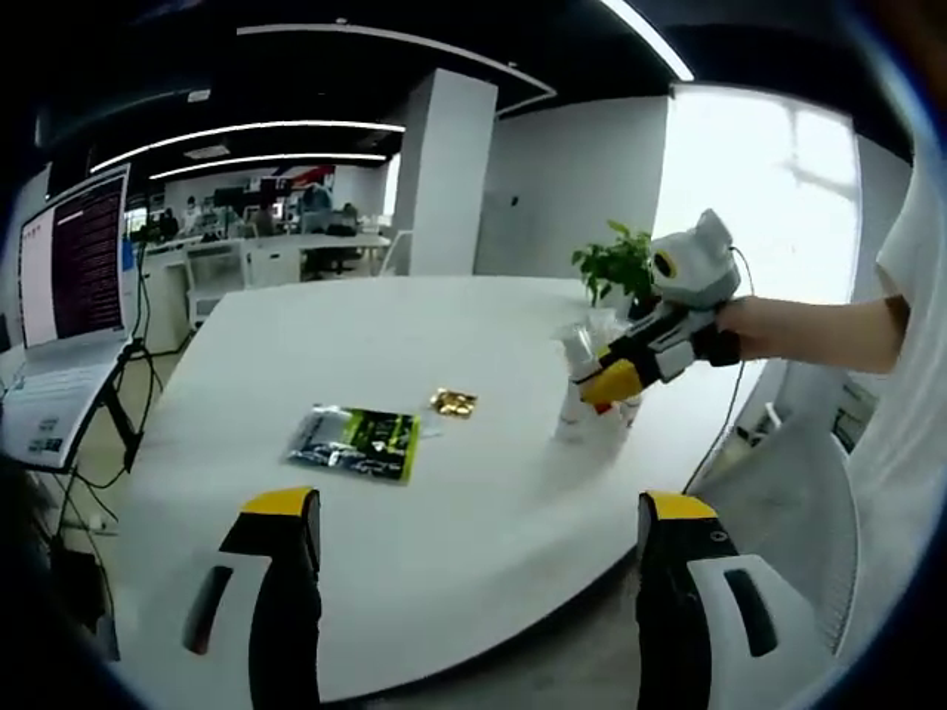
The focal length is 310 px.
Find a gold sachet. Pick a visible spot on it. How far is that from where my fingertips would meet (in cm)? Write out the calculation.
Where the fingertips would meet: at (473, 475), depth ≈ 12.4 cm
Gold sachet: at (455, 401), depth ≈ 47.4 cm
Forward = object depth - fingertip depth = 47.4 - 12.4 = 35.0 cm
Right of the fingertips ≈ -3.6 cm
Down from the fingertips ≈ 2.1 cm
Total distance = √(forward² + right² + down²) = √(35.0² + (-3.6)² + 2.1²) = 35.2 cm
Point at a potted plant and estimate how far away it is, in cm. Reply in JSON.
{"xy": [616, 268], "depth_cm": 98.6}
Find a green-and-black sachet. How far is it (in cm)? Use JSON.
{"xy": [355, 441], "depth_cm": 35.7}
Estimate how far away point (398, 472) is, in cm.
32.5
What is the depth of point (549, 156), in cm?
285.7
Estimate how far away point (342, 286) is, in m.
1.005
